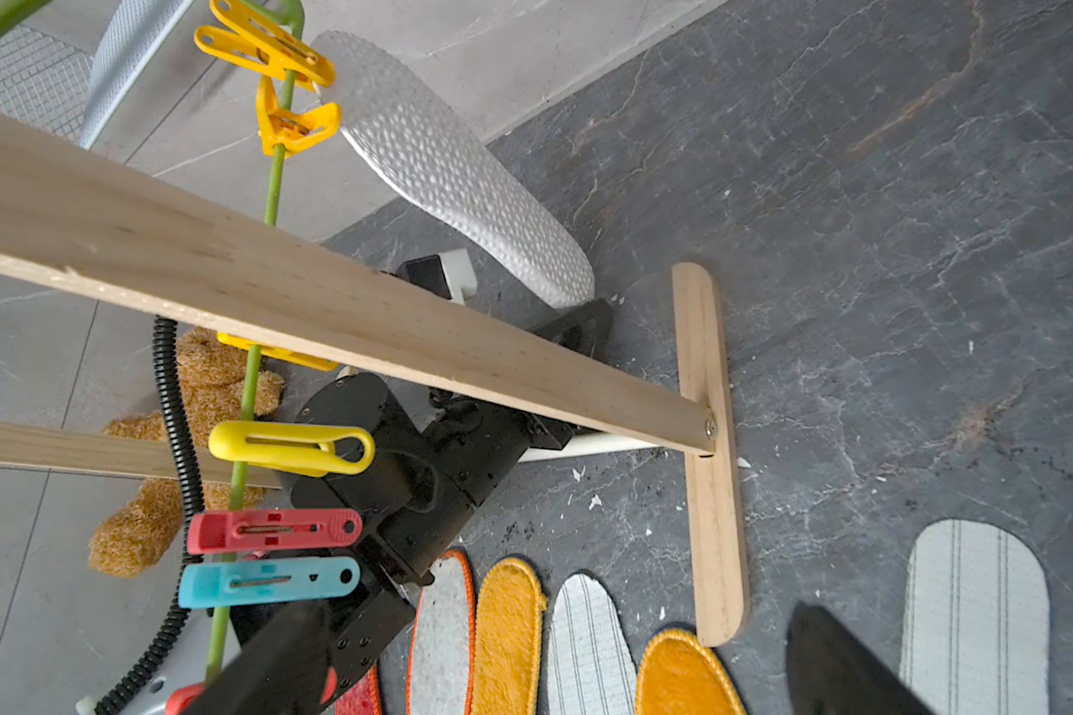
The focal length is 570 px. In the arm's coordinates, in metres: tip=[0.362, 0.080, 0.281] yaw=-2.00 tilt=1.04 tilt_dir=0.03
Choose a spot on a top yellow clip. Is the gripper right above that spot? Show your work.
Top yellow clip: at (264, 42)
Going straight down, the gripper lands at: (879, 600)
Offset right in the image ≈ -0.150 m
Offset up in the image ≈ 0.205 m
Image right, in the arm's axes = (cos(yaw), sin(yaw)) = (cos(-2.00), sin(-2.00)) = (-0.416, -0.909)
Image up, in the arm's axes = (-sin(yaw), cos(yaw)) = (0.909, -0.416)
Move = offset right × image right + offset up × image up = -0.150 × (-0.416, -0.909) + 0.205 × (0.909, -0.416) = (0.249, 0.051) m
Target = tip + move = (0.362, 0.080) + (0.249, 0.051) = (0.611, 0.131) m
Length of the move = √(0.249² + 0.051²) = 0.254 m
Lined up (within 0.02 m)? 0.254 ≥ 0.02, so no
